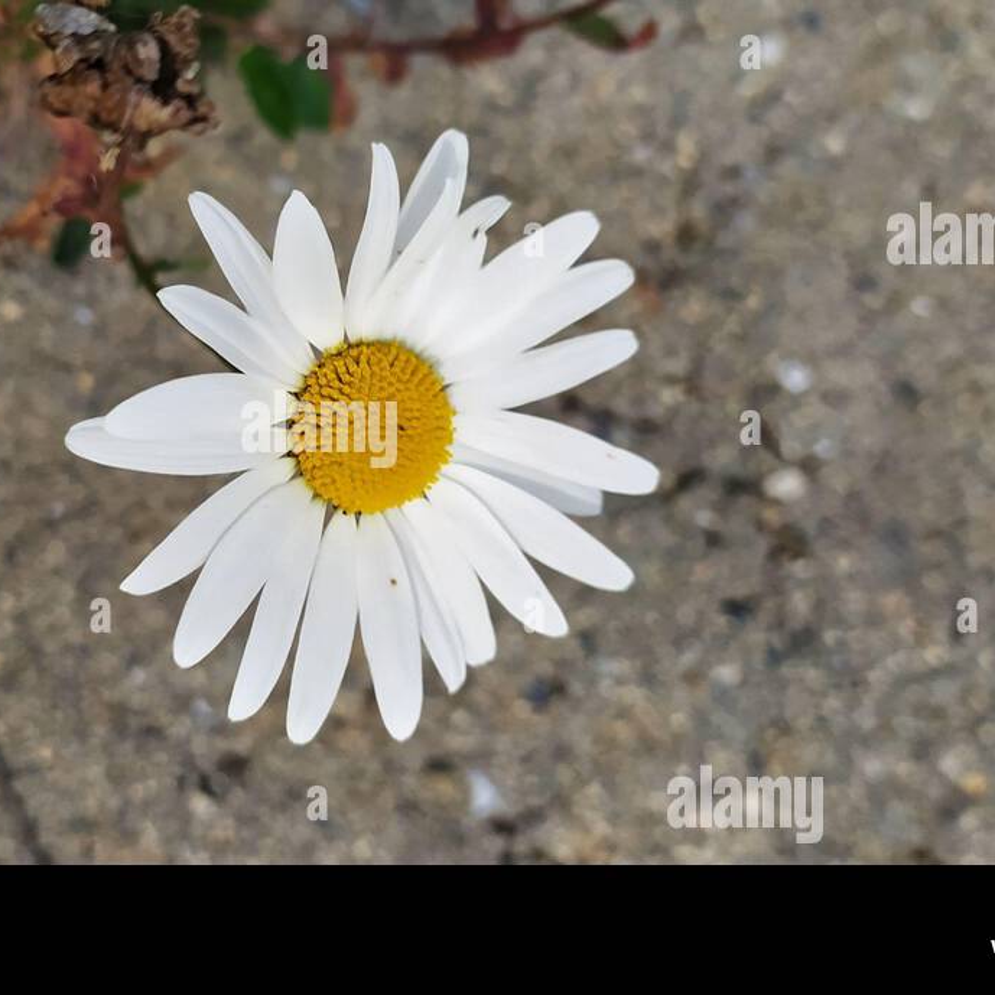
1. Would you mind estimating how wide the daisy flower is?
49 millimeters
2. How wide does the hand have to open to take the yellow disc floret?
15 millimeters
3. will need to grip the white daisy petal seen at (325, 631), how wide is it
4 millimeters
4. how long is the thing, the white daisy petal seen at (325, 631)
20 millimeters
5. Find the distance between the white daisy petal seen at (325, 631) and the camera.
128 millimeters
